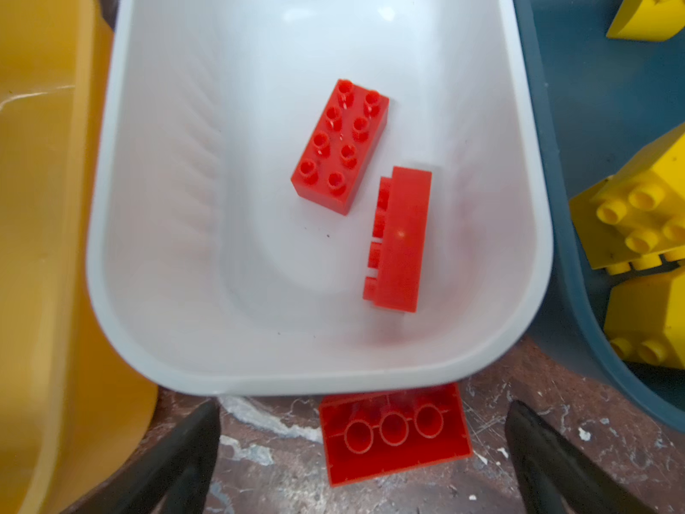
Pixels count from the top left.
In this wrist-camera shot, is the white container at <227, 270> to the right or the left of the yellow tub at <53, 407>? right
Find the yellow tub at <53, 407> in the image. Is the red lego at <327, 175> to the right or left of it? right
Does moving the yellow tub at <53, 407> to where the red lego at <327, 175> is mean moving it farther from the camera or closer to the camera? farther
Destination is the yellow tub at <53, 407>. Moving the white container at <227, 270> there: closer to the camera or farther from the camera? closer
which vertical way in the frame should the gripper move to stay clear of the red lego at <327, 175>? down
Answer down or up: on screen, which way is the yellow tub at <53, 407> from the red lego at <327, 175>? down
